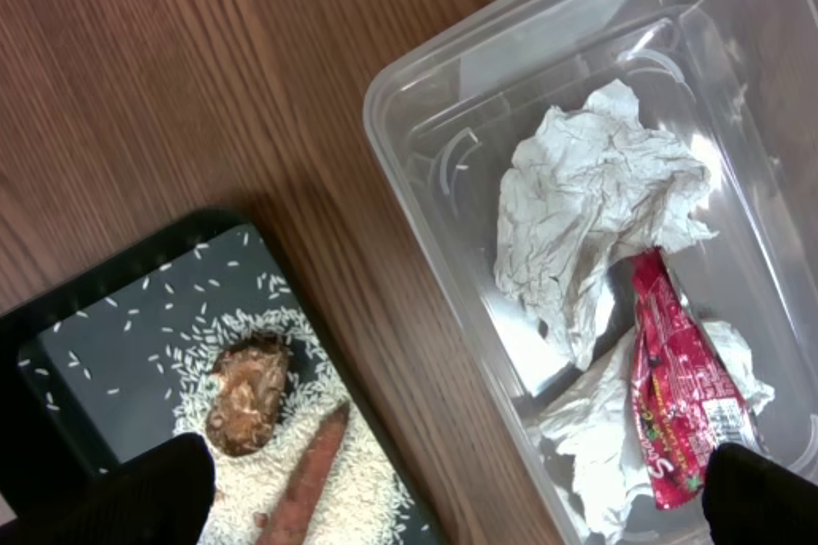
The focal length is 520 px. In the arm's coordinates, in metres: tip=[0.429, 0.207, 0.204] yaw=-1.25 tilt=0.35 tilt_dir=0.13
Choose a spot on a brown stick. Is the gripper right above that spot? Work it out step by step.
Brown stick: at (280, 541)
Spot straight below the gripper: (434, 297)
Gap right in the image ≈ -0.087 m
Gap up in the image ≈ -0.134 m
Image right, in the arm's axes = (cos(yaw), sin(yaw)) = (cos(-1.25), sin(-1.25)) = (0.315, -0.949)
Image up, in the arm's axes = (-sin(yaw), cos(yaw)) = (0.949, 0.315)
Move = gap right × image right + gap up × image up = -0.087 × (0.315, -0.949) + (-0.134) × (0.949, 0.315) = (-0.155, 0.040) m
New position = tip + move = (0.429, 0.207) + (-0.155, 0.040) = (0.274, 0.247) m
Distance to move = √((-0.155)² + 0.040²) = 0.160 m
Lined up (within 0.02 m)? 0.160 ≥ 0.02, so no
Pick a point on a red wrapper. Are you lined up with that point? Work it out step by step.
Red wrapper: at (690, 407)
Spot straight below the gripper: (434, 297)
Gap right in the image ≈ 0.134 m
Gap up in the image ≈ -0.052 m
Image right, in the arm's axes = (cos(yaw), sin(yaw)) = (cos(-1.25), sin(-1.25)) = (0.315, -0.949)
Image up, in the arm's axes = (-sin(yaw), cos(yaw)) = (0.949, 0.315)
Move = gap right × image right + gap up × image up = 0.134 × (0.315, -0.949) + (-0.052) × (0.949, 0.315) = (-0.007, -0.144) m
New position = tip + move = (0.429, 0.207) + (-0.007, -0.144) = (0.422, 0.063) m
Distance to move = √((-0.007)² + (-0.144)²) = 0.144 m
Lined up (within 0.02 m)? 0.144 ≥ 0.02, so no
